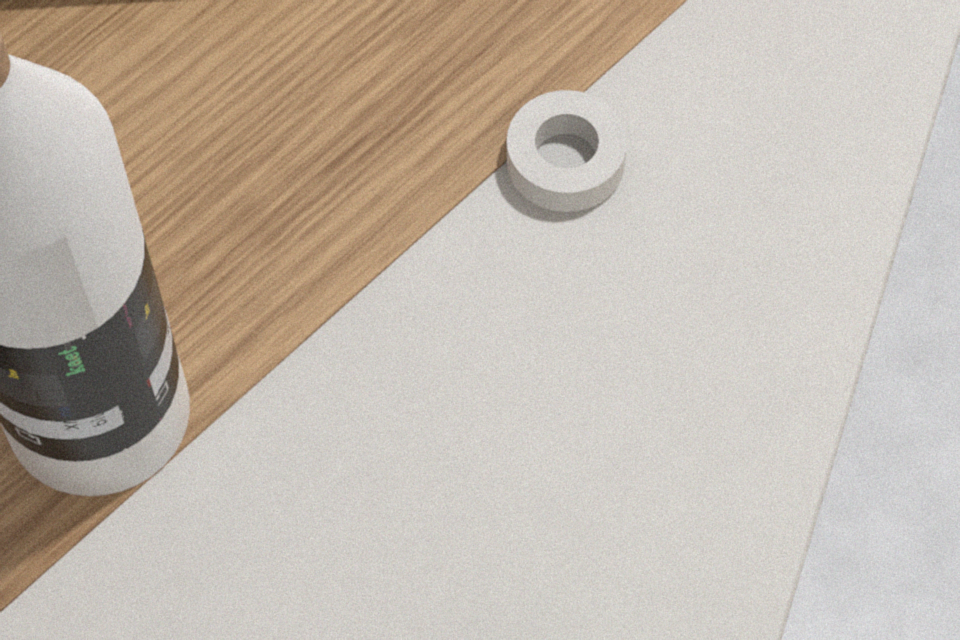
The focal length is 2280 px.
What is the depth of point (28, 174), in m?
0.853
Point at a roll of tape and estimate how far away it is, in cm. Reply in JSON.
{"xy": [566, 120], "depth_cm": 115.2}
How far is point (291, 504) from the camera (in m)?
1.075
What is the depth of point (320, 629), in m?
1.046
